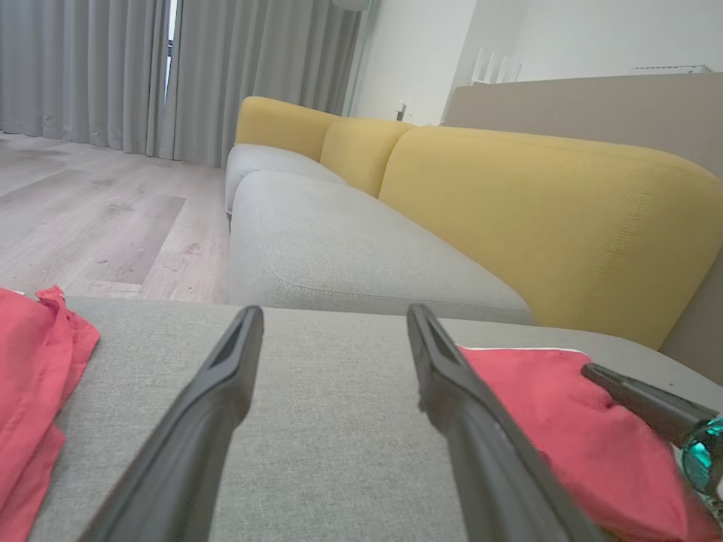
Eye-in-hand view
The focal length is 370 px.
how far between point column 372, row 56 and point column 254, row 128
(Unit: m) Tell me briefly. Best guess: 1.09 m.
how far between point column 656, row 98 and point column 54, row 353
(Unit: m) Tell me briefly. Best guess: 1.29 m.
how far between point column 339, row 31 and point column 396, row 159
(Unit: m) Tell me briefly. Best guess: 2.33 m.
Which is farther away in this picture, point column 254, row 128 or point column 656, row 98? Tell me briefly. Point column 254, row 128 is deeper.
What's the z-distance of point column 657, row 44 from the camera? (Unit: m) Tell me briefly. Somewhere near 1.24 m.
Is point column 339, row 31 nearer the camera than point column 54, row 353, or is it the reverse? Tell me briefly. The closer one is point column 54, row 353.
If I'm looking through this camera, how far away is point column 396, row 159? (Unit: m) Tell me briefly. It's roughly 1.57 m from the lens.
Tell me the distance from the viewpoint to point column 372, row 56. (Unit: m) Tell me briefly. 2.87 m or so.
